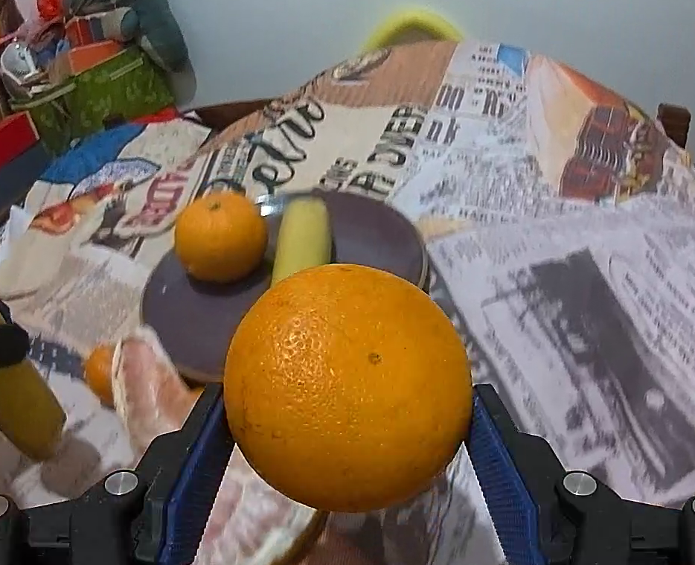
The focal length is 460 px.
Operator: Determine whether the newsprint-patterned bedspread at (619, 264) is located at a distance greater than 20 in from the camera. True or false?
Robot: False.
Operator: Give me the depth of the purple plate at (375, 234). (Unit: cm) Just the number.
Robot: 32.6
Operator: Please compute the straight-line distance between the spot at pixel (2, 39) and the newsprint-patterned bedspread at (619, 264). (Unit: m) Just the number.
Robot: 2.237
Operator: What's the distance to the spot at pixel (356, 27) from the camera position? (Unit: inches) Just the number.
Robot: 54.1
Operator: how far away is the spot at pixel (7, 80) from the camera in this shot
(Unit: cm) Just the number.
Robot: 137.5
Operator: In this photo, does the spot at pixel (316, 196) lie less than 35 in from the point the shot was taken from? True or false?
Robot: True.
